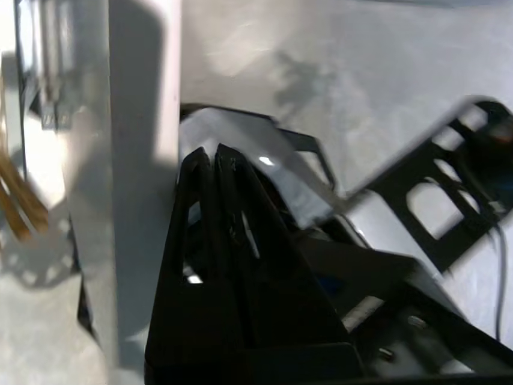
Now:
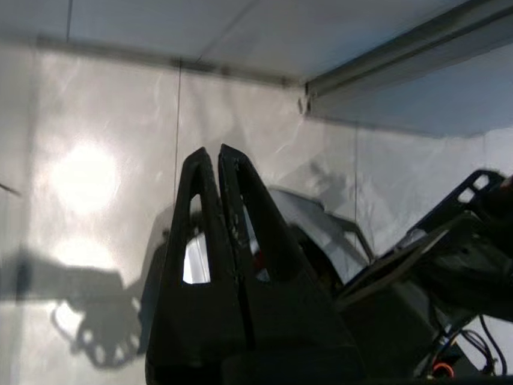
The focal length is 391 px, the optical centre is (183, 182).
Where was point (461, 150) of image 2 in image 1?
[470, 25]
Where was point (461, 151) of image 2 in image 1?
[475, 23]
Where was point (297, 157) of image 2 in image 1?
[259, 42]
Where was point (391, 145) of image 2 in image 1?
[384, 20]
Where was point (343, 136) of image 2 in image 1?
[323, 11]
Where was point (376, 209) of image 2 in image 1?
[352, 102]
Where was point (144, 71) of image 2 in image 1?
out of view
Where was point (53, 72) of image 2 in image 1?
out of view
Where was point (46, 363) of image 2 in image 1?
out of view
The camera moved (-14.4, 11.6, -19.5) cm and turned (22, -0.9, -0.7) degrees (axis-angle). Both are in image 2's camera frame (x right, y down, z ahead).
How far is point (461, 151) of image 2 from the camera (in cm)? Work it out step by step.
Same point in image 1: (475, 23)
Lens distortion: small
Without the rotation = (475, 23) rotated by (-22, 0.9, 0.7) degrees = (464, 184)
Disparity in y = 184 - 151 = 33 px
Pixels from centre = 184 - 182 = 2 px
Depth = (focal length * move down - pixels from centre * move ahead) / disparity = (391 * 11.6 - 2 * (-19.5)) / 33 = (4535.6 - (-39)) / 33 = 4574.6 / 33 = 138.6 cm
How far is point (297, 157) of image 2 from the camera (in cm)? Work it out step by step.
Same point in image 1: (259, 42)
Lens distortion: small
Without the rotation = (259, 42) rotated by (-22, 0.9, 0.7) degrees = (262, 198)
Disparity in y = 198 - 157 = 41 px
Pixels from centre = 198 - 182 = 16 px
Depth = (focal length * move down - pixels from centre * move ahead) / disparity = (391 * 11.6 - 16 * (-19.5)) / 41 = (4535.6 - (-312)) / 41 = 4847.6 / 41 = 118.2 cm
